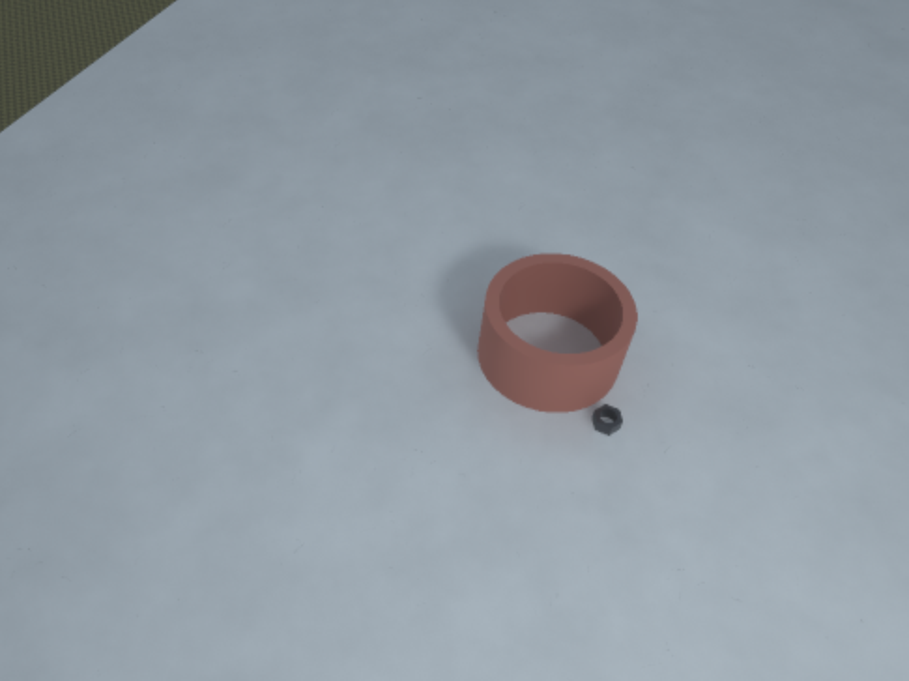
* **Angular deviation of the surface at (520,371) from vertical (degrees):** 0 degrees
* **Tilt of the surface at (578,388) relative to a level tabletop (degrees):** 90 degrees
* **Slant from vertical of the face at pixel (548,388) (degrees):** 0 degrees
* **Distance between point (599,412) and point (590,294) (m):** 0.082 m
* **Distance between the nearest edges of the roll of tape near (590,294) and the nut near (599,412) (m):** 0.007 m
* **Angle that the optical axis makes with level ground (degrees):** 50 degrees
